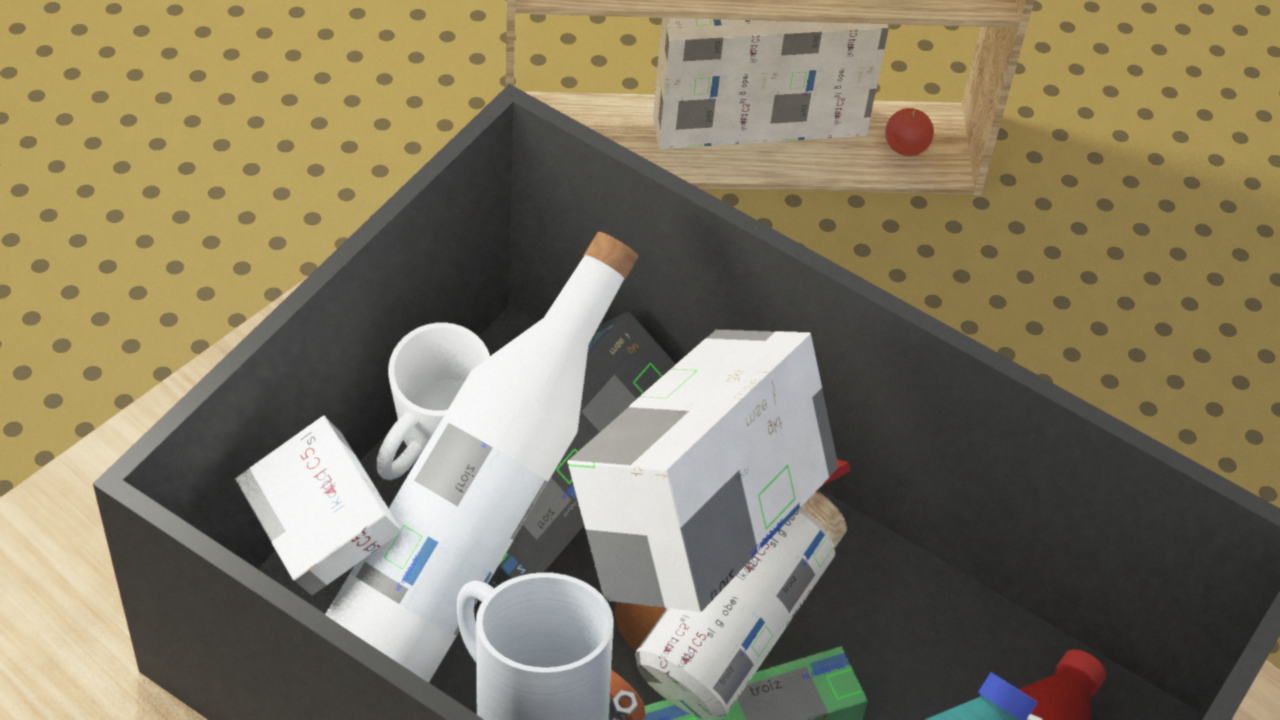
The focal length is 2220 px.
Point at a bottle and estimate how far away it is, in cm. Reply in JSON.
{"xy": [481, 474], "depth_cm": 134.1}
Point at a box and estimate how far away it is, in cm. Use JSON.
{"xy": [704, 468], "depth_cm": 123.1}
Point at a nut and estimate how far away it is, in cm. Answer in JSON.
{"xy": [627, 696], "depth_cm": 133.8}
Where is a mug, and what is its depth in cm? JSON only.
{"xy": [428, 385], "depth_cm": 150.0}
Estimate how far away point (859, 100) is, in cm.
296.9
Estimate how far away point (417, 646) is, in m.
1.337
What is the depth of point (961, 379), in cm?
138.3
